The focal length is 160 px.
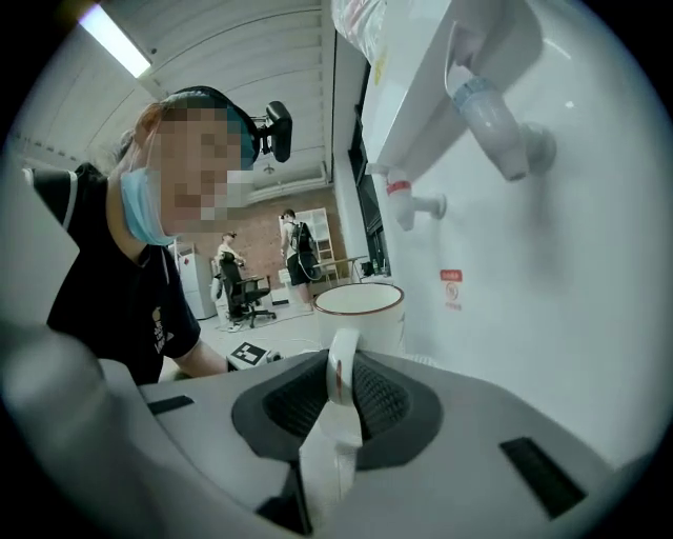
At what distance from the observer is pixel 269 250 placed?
12.149 ft

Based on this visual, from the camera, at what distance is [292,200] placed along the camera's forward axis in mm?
3736

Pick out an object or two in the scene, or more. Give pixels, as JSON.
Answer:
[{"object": "cup", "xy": [362, 313]}]

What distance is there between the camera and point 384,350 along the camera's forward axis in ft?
0.343

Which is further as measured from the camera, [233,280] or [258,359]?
[233,280]

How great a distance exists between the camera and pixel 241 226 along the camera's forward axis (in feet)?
12.105

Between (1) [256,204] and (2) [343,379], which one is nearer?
(2) [343,379]

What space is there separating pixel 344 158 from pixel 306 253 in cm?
206.4

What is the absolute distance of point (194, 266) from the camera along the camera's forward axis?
311.9cm

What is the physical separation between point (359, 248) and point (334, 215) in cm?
146.3

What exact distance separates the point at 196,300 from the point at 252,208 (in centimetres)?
273.9

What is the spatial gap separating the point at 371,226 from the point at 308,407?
8.232 feet

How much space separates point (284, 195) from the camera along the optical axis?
3.731m

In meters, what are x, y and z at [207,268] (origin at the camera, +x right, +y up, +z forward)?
(-3.521, 0.061, 3.546)

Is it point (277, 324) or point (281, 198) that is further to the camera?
point (281, 198)

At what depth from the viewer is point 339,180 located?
2.757 m

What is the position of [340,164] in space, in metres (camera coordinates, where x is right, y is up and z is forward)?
(0.023, 2.057, 2.729)

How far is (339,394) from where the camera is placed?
0.288 ft
